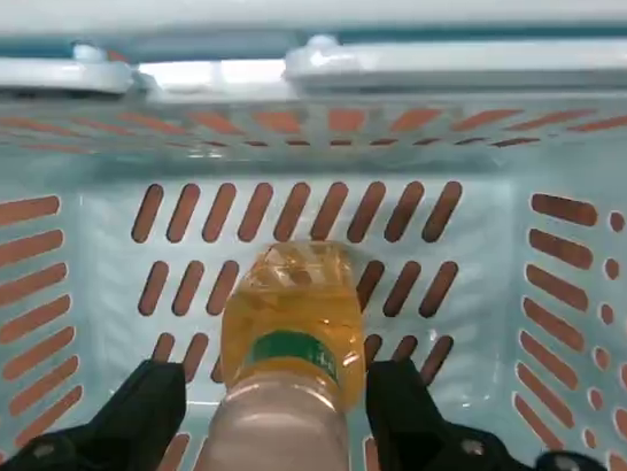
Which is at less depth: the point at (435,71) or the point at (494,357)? point at (435,71)
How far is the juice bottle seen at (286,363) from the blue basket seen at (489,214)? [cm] 17.1
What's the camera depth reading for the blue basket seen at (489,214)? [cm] 25.7
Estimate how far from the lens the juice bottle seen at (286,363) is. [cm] 13.7
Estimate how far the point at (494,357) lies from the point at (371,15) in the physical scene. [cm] 25.1
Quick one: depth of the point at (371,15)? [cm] 7.5
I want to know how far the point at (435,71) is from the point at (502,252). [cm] 20.4
